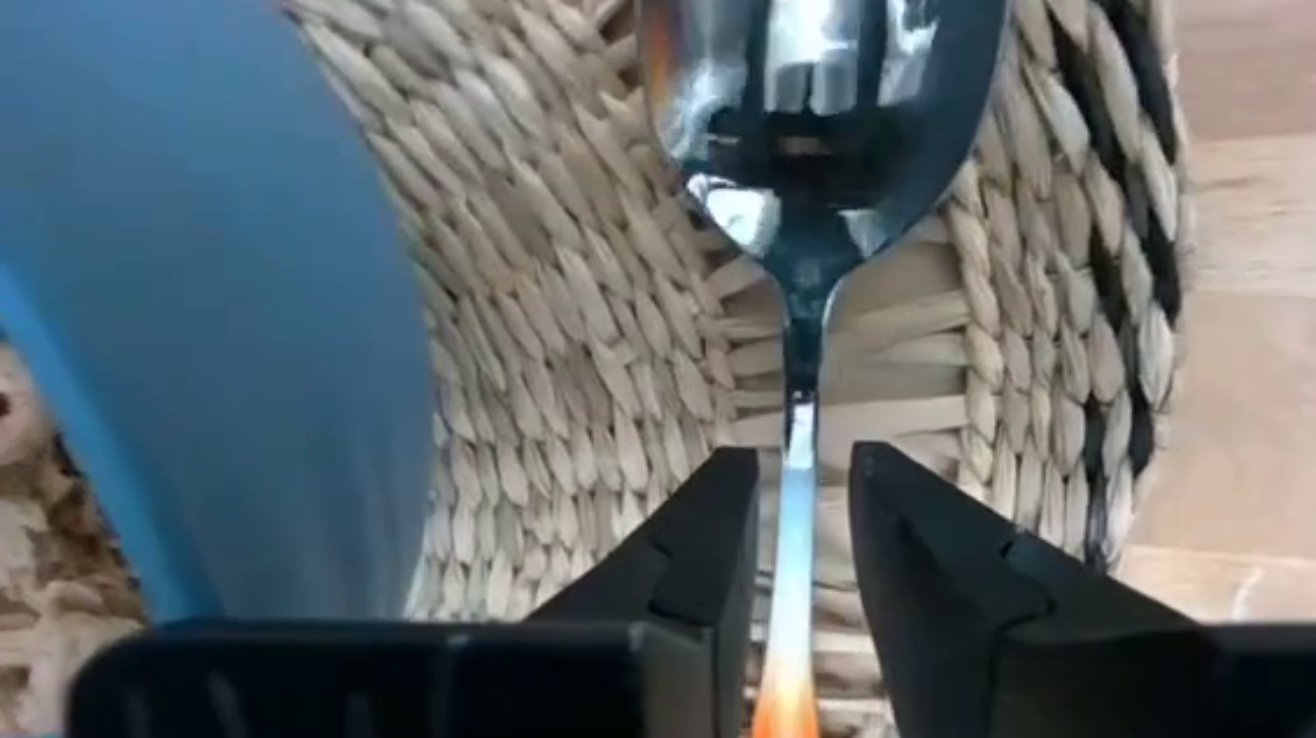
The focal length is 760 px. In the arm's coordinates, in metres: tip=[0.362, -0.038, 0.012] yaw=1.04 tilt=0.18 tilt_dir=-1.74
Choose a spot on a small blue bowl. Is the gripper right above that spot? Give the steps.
Small blue bowl: pixel (276, 375)
Going straight down, the gripper lands at: (815, 450)
Gap right in the image: about -0.051 m
Gap up in the image: about 0.027 m
Image right, in the arm's axes = (cos(yaw), sin(yaw)) = (cos(1.04), sin(1.04)) = (0.506, 0.862)
Image up, in the arm's axes = (-sin(yaw), cos(yaw)) = (-0.862, 0.506)
Move = gap right * image right + gap up * image up = -0.051 * (0.506, 0.862) + 0.027 * (-0.862, 0.506) = (-0.049, -0.030) m
Goal = tip + move = (0.362, -0.038) + (-0.049, -0.030) = (0.313, -0.068) m
Distance to move = sqrt((-0.049)^2 + (-0.030)^2) = 0.057 m
Lined up (within 0.02 m)? 0.057 >= 0.02, so no
